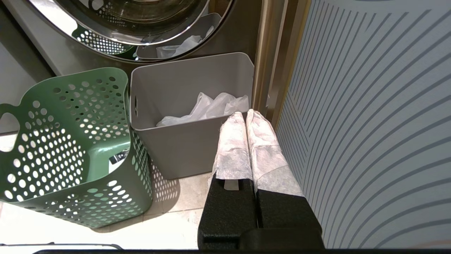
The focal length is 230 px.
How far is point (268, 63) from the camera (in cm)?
29.6
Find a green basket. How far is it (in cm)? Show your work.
Location: (58, 182)
Opposite edges: (54, 77), (83, 225)
Span in pixels = √((83 - 54)² + (225 - 77)²) = 151 px
Physical span ≈ 42.2 cm
Depth = focal length · physical span / span in pixels = 230 · 42.2 / 151 = 64.3 cm
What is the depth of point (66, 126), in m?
0.729
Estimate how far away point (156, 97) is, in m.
0.785
